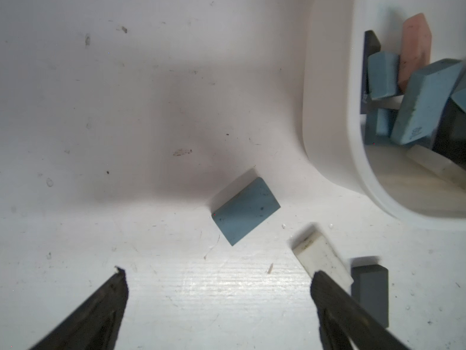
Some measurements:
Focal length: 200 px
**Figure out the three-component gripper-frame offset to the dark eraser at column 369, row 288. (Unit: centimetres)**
11.6cm right, 5.8cm down and 3.4cm forward

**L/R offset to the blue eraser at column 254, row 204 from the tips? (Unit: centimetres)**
2.6cm right

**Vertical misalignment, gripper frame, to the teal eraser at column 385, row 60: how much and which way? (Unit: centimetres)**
8.7cm up

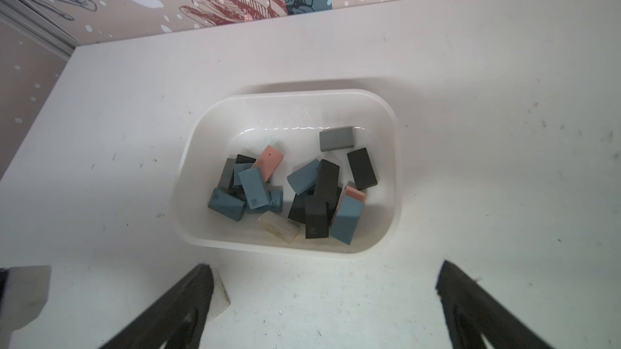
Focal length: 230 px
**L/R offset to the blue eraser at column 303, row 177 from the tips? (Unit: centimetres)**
2.6cm left

